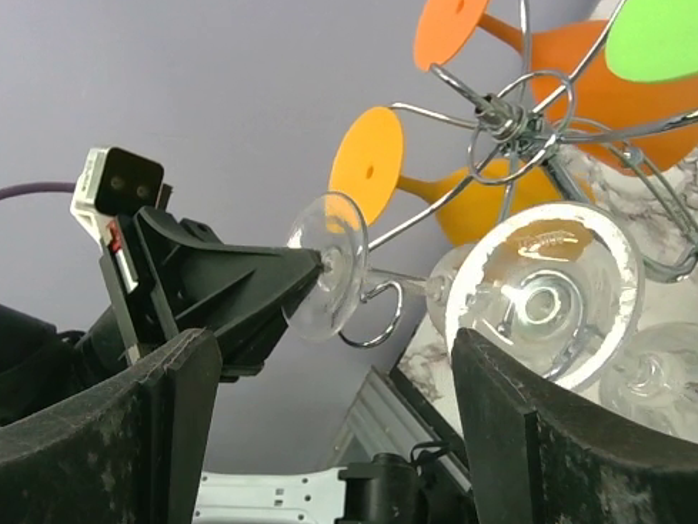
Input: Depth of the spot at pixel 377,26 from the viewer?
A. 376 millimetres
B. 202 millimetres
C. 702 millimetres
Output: C. 702 millimetres
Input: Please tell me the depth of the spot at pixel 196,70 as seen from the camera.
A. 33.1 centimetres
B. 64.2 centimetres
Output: B. 64.2 centimetres
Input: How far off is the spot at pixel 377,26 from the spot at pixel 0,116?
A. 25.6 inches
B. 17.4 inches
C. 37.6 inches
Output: B. 17.4 inches
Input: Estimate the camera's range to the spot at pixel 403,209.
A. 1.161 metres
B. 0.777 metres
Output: B. 0.777 metres
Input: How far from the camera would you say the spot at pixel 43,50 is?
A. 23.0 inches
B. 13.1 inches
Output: A. 23.0 inches
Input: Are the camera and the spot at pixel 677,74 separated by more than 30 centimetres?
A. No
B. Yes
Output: A. No
